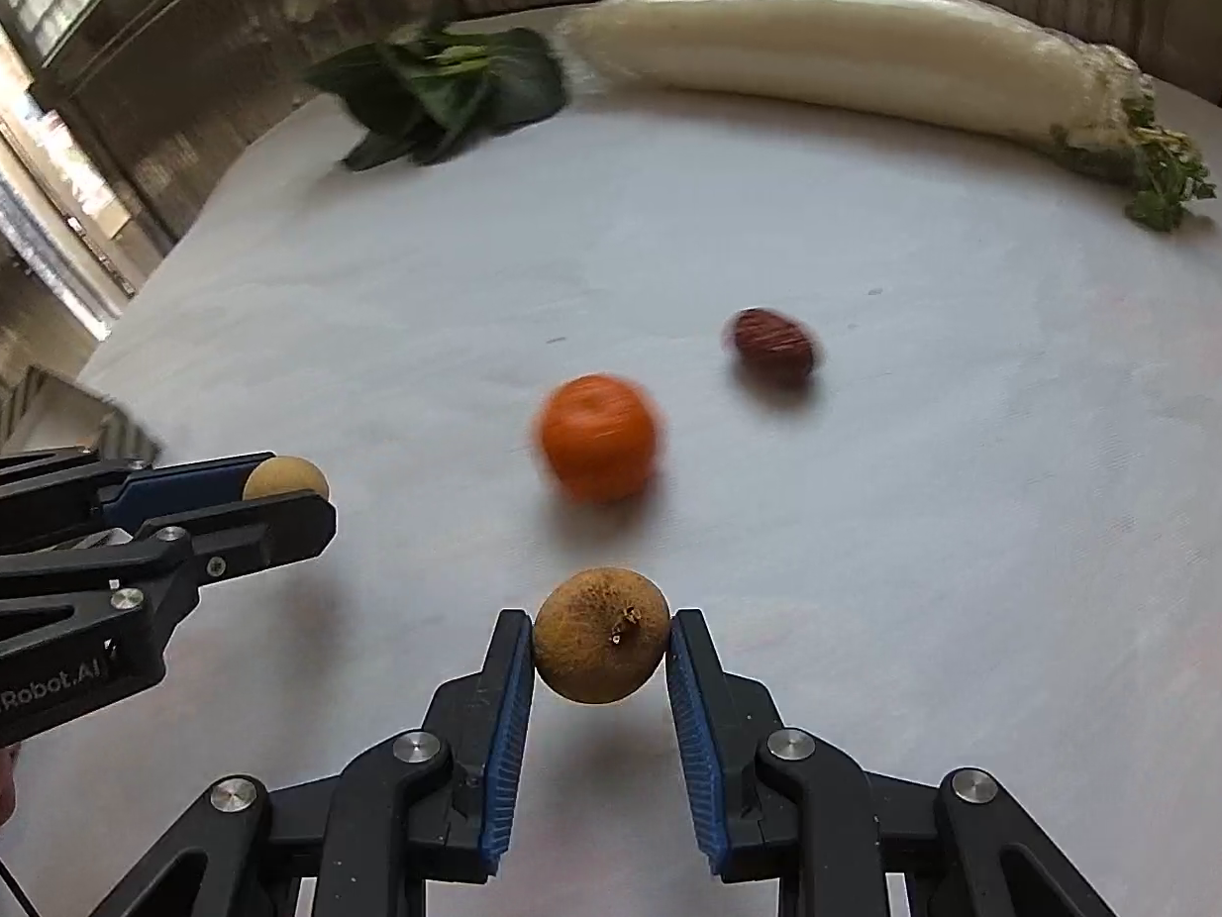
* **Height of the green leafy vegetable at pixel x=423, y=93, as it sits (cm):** 6.2
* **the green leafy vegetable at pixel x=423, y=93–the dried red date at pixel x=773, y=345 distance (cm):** 26.4
